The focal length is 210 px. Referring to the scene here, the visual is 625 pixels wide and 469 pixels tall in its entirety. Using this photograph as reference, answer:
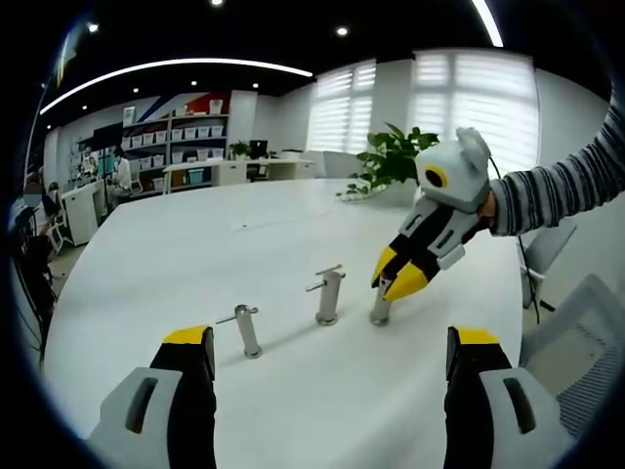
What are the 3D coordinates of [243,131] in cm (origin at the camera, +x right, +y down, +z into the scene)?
(-209.8, -272.2, 443.0)

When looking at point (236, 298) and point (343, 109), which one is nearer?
point (236, 298)

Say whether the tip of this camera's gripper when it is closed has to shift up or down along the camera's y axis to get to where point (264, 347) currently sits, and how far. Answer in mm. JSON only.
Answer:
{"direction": "down", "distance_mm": 53}

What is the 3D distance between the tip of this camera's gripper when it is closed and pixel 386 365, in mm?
111

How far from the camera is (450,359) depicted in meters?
0.075

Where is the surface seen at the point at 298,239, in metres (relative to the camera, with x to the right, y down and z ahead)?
(-0.060, 0.001, 0.437)

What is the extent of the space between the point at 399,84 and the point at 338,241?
305.3cm

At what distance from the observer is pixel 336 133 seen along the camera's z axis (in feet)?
11.408

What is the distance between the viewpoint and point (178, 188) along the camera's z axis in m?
3.515

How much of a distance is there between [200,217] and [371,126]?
303.5 cm

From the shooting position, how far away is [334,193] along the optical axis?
931 millimetres

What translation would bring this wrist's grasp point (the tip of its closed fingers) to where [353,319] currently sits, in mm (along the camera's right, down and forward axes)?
(29, 39, 126)

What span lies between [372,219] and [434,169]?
461mm

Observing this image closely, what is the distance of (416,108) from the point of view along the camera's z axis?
7.170 ft

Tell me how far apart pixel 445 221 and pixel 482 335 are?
162 millimetres

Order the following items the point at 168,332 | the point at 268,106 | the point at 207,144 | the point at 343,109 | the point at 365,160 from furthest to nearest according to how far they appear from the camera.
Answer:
the point at 268,106 > the point at 207,144 > the point at 343,109 > the point at 365,160 > the point at 168,332

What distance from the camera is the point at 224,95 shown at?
382.3 centimetres

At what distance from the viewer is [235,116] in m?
4.176

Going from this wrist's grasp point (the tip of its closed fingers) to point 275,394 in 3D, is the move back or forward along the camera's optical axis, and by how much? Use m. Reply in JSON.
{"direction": "forward", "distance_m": 0.025}

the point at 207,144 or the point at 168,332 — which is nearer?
the point at 168,332

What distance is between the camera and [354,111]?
304.8cm

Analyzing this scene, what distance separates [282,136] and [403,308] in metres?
5.446

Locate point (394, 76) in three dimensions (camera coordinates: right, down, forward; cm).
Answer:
(100.2, -242.7, 227.5)

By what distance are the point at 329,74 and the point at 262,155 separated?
228.1 centimetres

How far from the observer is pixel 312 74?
3412mm

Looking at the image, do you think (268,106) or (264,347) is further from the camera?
(268,106)

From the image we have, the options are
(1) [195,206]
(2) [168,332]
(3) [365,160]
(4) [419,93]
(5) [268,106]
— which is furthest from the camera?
(5) [268,106]
